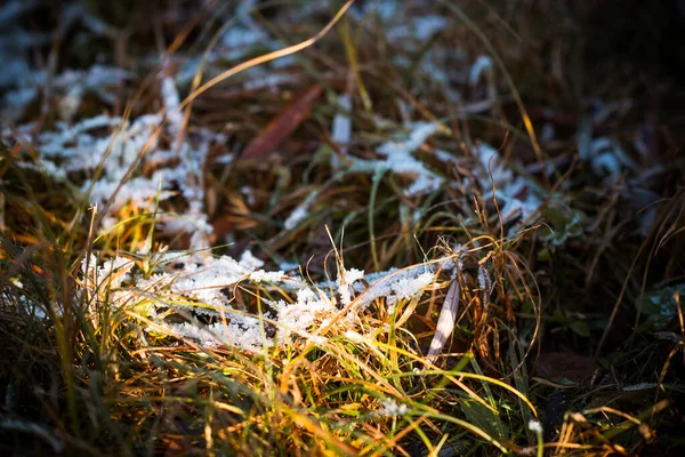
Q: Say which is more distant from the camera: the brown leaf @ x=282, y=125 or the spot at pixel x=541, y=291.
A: The brown leaf @ x=282, y=125 is further.
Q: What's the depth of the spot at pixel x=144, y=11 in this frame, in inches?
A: Somewhere near 28.3 in.
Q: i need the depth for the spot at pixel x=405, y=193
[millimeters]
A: Depth: 499 mm.
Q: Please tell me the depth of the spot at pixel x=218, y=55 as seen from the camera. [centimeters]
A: About 64.6 cm from the camera.
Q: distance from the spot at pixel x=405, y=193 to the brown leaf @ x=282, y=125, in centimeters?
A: My estimate is 13.2 cm.
